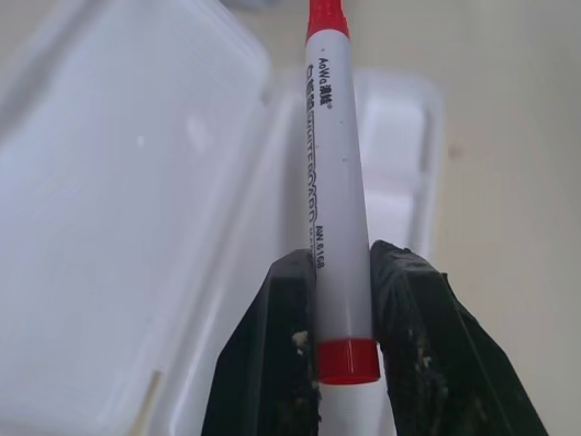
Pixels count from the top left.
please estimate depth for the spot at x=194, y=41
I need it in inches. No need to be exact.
approximately 8 inches
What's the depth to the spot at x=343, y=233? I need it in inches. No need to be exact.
approximately 4 inches
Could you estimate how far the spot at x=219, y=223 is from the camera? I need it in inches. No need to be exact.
approximately 8 inches
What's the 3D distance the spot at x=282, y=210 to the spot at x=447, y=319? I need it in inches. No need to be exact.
approximately 6 inches
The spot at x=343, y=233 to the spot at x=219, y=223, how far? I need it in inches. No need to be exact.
approximately 4 inches
